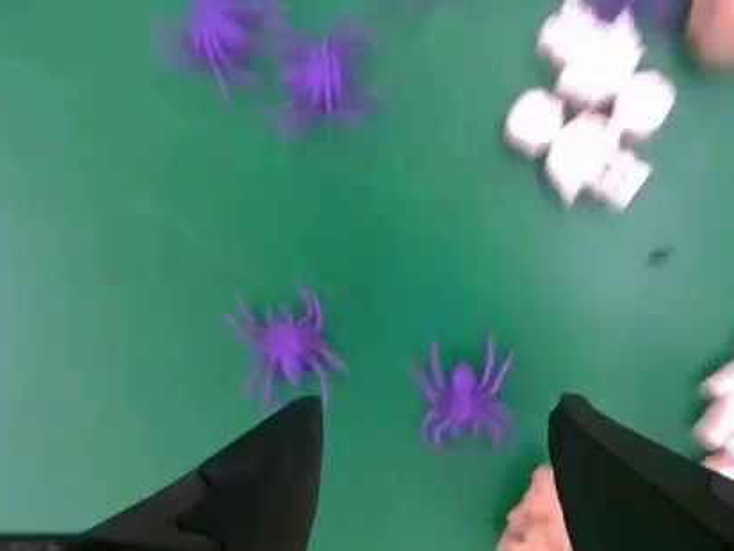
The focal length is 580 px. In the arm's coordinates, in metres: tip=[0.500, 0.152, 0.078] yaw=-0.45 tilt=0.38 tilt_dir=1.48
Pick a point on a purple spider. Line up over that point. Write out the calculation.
Purple spider: pixel (467, 409)
Spot straight below the gripper: (442, 392)
Gap right in the image ~ 0.007 m
Gap up in the image ~ -0.005 m
Image right, in the arm's axes = (cos(yaw), sin(yaw)) = (cos(-0.45), sin(-0.45)) = (0.900, -0.435)
Image up, in the arm's axes = (-sin(yaw), cos(yaw)) = (0.435, 0.900)
Move = gap right * image right + gap up * image up = 0.007 * (0.900, -0.435) + (-0.005) * (0.435, 0.900) = (0.004, -0.008) m
New position = tip + move = (0.500, 0.152) + (0.004, -0.008) = (0.504, 0.144) m
Length of the move = sqrt(0.004**2 + (-0.008)**2) = 0.009 m
Lined up to begin with (within 0.02 m)? 0.009 < 0.02, so yes
